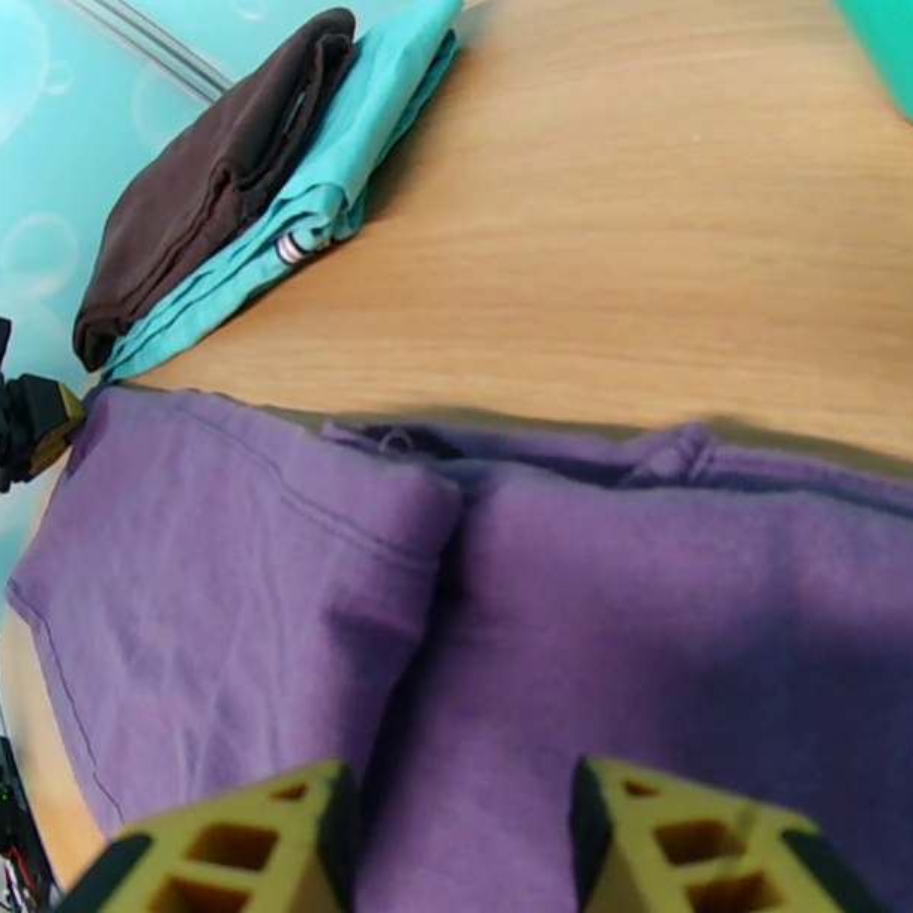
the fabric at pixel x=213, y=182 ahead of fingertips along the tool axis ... 11 inches
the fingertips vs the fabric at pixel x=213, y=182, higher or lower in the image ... lower
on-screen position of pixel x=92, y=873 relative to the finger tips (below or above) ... below
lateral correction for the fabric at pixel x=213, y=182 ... left
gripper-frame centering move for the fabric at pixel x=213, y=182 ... 6 inches left / 4 inches up
